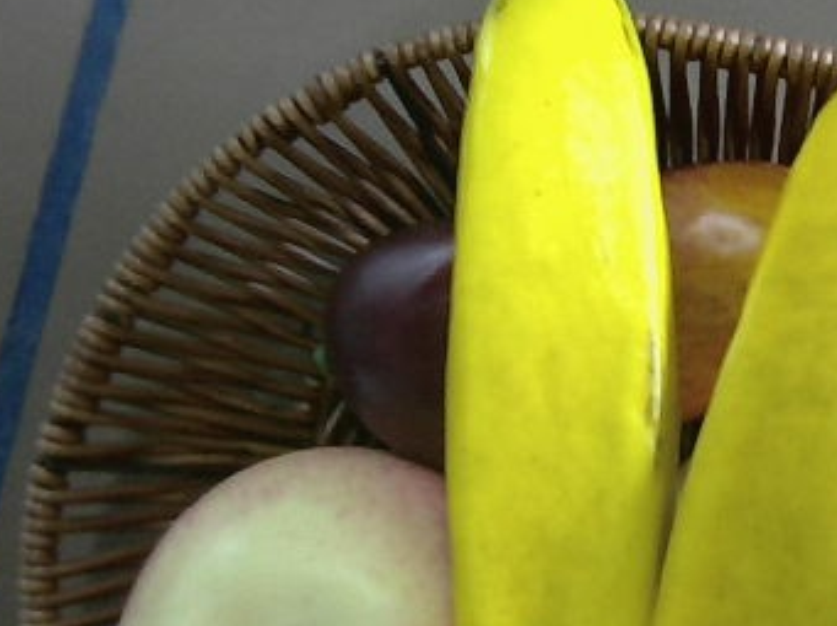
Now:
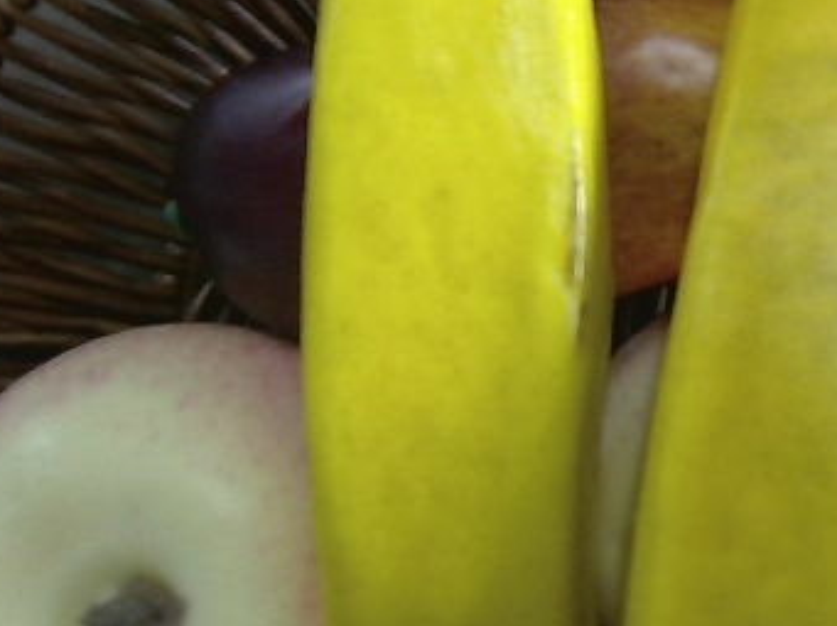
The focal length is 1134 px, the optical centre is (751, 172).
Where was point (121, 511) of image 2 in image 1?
[296, 603]
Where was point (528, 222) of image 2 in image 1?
[617, 375]
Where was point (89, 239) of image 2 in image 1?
[247, 376]
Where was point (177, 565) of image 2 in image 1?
out of view
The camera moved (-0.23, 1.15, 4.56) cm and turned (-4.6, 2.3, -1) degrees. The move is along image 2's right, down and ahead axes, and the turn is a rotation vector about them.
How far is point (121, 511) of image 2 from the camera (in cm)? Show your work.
Same point in image 1: (296, 603)
Lens distortion: small
Corrected for the turn = (296, 603) rotated by (4.6, -2.3, 1) degrees = (249, 500)
Shift in x = 249 - 121 = 128 px
Pixels from centre = 249 - 751 = -502 px
Depth = (focal length * move right - pixels from centre * move ahead) / shift = (1134 * (-0.23) - (-502) * 4.56) / 128 = (-260.82 - (-2289.12)) / 128 = 2028.3 / 128 = 15.8 cm
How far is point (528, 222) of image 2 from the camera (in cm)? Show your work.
Same point in image 1: (617, 375)
Lens distortion: small
Corrected for the turn = (617, 375) rotated by (4.6, -2.3, 1) degrees = (570, 280)
Shift in y = 280 - 222 = 58 px
Pixels from centre = 280 - 172 = 108 px
Depth = (focal length * move down - pixels from centre * move ahead) / shift = (1134 * 1.15 - 108 * 4.56) / 58 = (1304.1 - 492.48) / 58 = 811.62 / 58 = 14.0 cm
